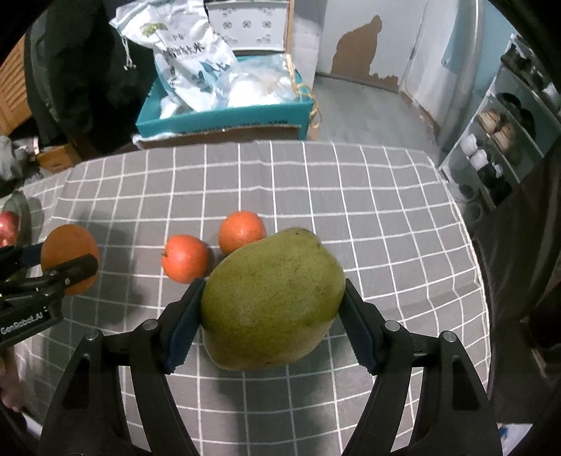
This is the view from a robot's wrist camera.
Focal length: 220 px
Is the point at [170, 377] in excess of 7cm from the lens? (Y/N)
Y.
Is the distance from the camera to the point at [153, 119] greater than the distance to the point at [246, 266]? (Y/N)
Y.
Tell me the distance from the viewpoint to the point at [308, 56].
~74.2cm.
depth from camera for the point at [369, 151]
~26.0cm.
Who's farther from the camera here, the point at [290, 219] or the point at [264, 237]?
The point at [290, 219].
